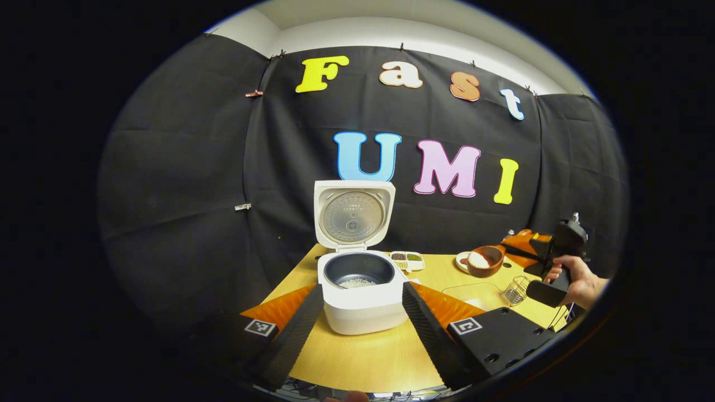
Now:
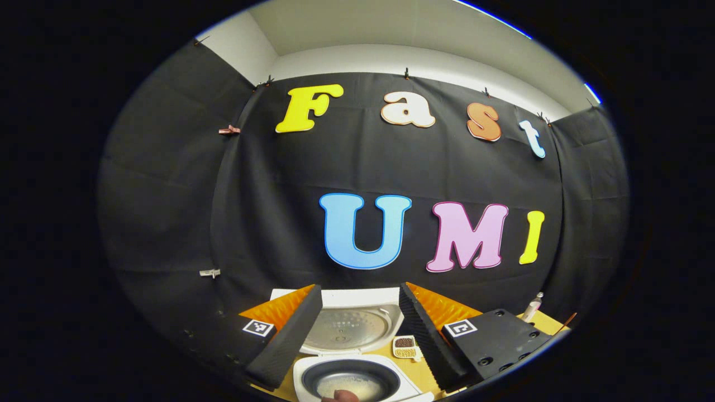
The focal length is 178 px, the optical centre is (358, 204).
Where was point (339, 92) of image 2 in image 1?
[346, 62]
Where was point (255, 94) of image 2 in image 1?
[271, 64]
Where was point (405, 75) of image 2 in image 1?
[401, 48]
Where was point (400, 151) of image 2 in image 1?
[393, 103]
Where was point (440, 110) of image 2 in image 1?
[427, 76]
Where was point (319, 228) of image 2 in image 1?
[333, 158]
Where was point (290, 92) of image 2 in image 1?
[304, 62]
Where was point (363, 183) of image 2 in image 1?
[366, 125]
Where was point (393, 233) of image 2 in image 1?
[388, 160]
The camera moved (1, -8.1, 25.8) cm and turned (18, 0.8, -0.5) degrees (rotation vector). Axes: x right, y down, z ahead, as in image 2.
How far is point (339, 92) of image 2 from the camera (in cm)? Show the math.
Same point in image 1: (346, 62)
Lens distortion: too large to triangulate
Depth by eye ≈ 68.6 cm
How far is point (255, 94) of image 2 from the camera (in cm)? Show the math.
Same point in image 1: (271, 64)
Lens distortion: too large to triangulate
Depth by eye ≈ 70.6 cm
